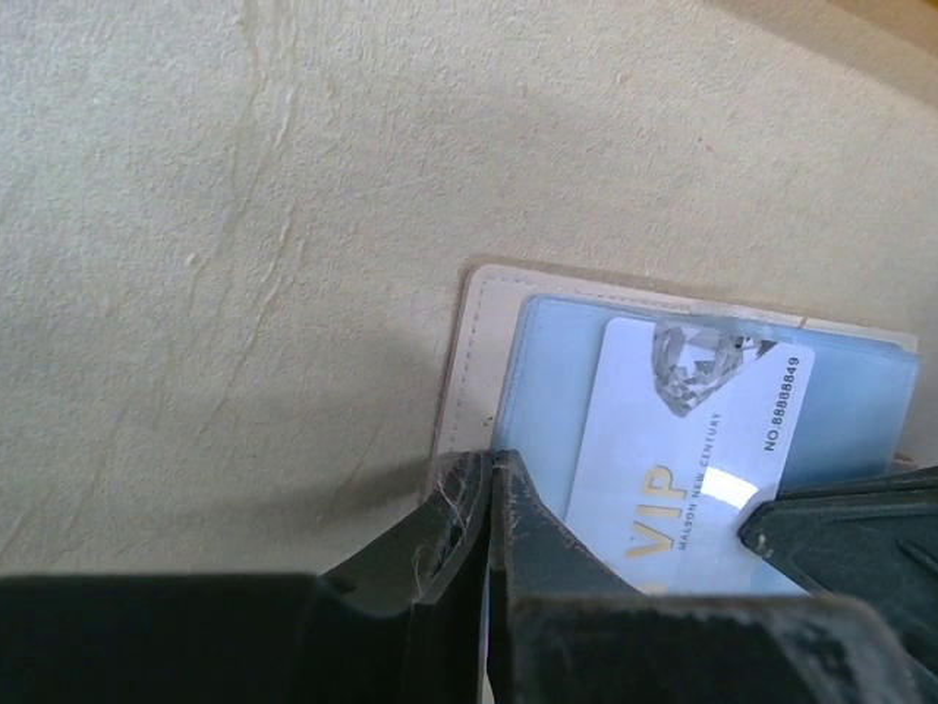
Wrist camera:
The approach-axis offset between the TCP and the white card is 0.5 cm.
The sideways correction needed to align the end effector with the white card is 4.7 cm to the right.
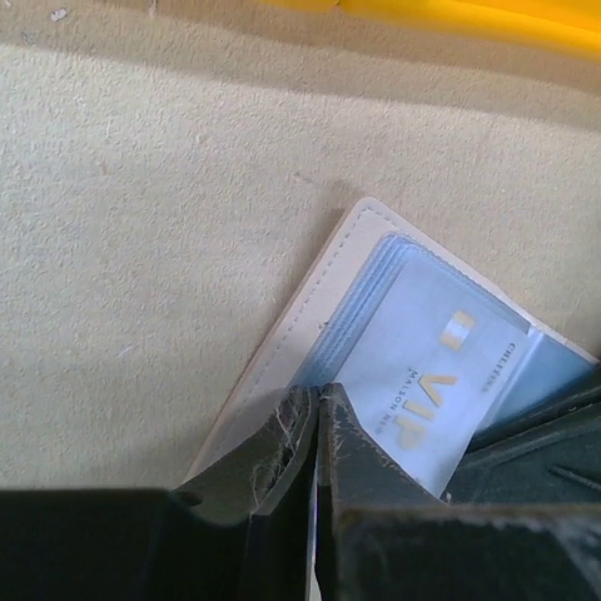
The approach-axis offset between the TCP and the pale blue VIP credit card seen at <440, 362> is 1.6 cm.
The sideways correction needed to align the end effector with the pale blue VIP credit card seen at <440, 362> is 3.6 cm to the right.
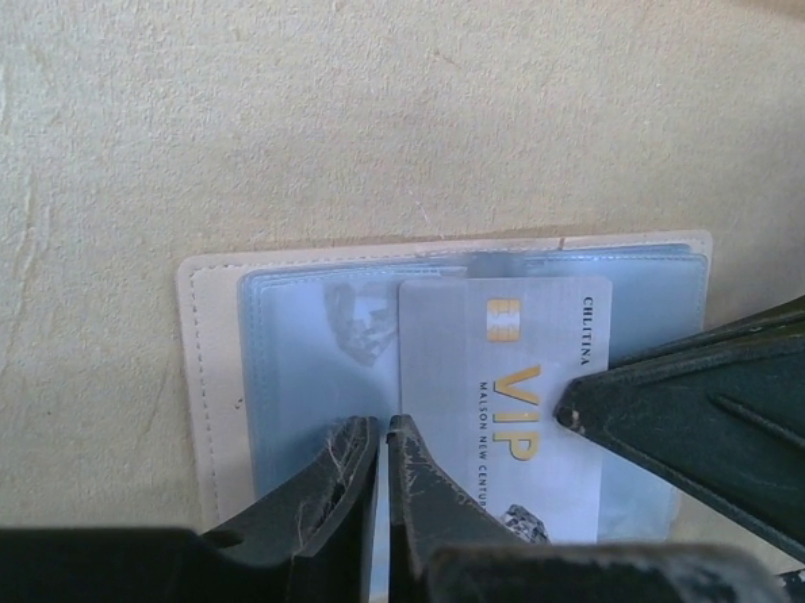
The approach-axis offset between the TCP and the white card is 2.4 cm.
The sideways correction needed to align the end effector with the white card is 3.2 cm to the right.
